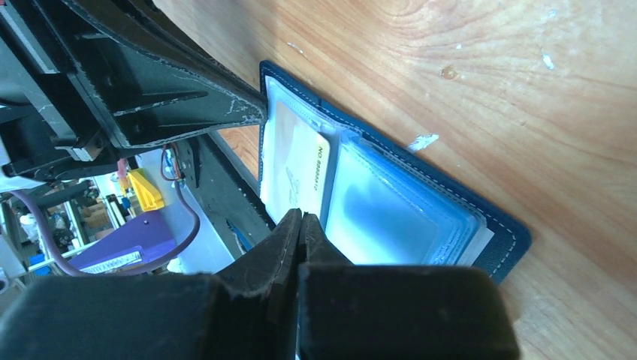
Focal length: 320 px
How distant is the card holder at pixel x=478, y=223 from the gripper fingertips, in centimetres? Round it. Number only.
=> 7
